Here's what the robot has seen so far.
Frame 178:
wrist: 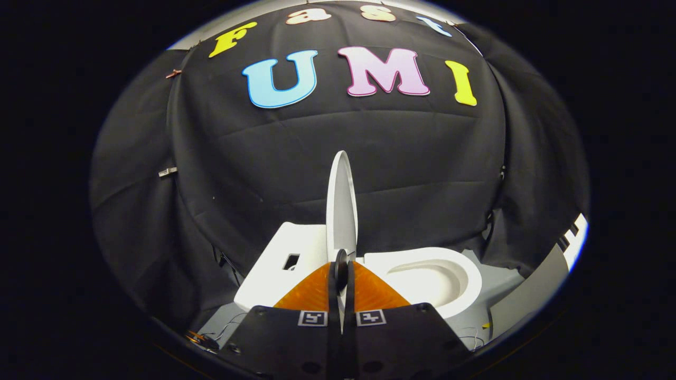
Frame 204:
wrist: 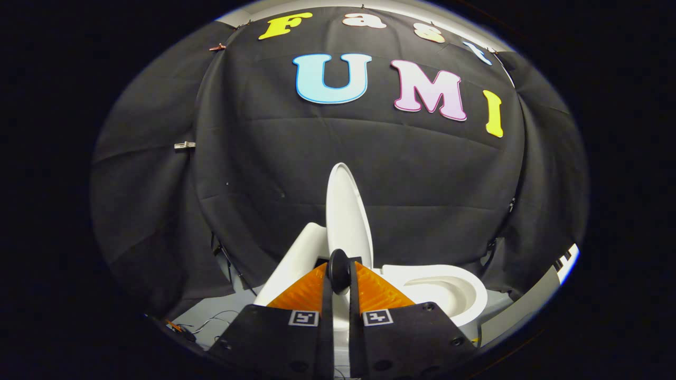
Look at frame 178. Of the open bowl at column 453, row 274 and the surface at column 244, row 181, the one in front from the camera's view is the open bowl at column 453, row 274.
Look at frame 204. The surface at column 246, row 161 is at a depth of 70.1 cm.
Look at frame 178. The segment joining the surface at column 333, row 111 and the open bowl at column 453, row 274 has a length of 87.4 cm.
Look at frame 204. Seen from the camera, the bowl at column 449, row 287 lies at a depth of 48.9 cm.
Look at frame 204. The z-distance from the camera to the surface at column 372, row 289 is 9.7 cm.
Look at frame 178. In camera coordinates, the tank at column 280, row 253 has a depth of 43.6 cm.
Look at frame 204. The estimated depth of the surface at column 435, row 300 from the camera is 46.3 cm.
